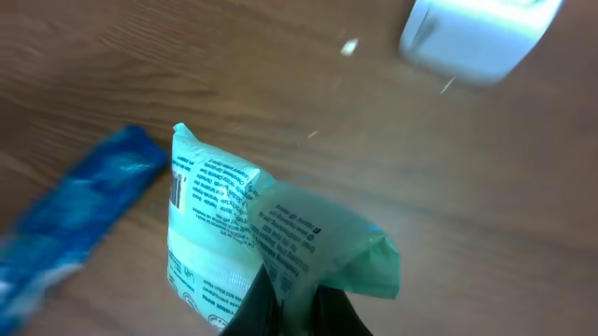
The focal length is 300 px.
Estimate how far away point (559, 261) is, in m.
0.216
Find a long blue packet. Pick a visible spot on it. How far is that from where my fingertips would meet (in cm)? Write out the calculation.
Where the fingertips would meet: pixel (295, 277), depth ≈ 9.5 cm
Long blue packet: pixel (59, 230), depth ≈ 21.3 cm
Ahead = object depth - fingertip depth = 21.3 - 9.5 = 11.8 cm
Right of the fingertips ≈ -16.8 cm
Down from the fingertips ≈ 1.0 cm
Total distance = √(ahead² + right² + down²) = √(11.8² + (-16.8)² + 1.0²) = 20.6 cm
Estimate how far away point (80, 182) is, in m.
0.213
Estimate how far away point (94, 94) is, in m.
0.271
